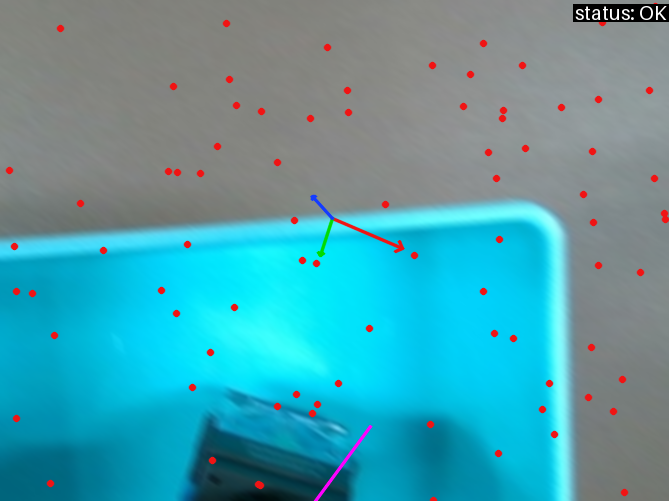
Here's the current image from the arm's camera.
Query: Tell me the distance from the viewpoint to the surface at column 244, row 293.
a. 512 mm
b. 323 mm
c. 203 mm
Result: c.
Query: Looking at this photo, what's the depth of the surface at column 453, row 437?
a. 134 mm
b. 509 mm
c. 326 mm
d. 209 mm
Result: d.
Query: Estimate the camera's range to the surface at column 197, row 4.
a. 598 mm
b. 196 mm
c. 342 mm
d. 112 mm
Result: b.
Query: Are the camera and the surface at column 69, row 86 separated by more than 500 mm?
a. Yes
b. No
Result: b.
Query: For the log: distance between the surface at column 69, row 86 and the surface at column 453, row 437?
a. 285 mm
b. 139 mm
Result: b.
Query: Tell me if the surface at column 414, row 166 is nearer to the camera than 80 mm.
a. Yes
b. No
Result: b.
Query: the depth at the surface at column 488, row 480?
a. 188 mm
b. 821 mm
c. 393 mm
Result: a.
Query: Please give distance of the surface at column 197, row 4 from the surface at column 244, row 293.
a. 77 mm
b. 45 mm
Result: a.
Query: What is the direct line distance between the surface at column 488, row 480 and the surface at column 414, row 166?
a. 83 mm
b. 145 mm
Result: a.
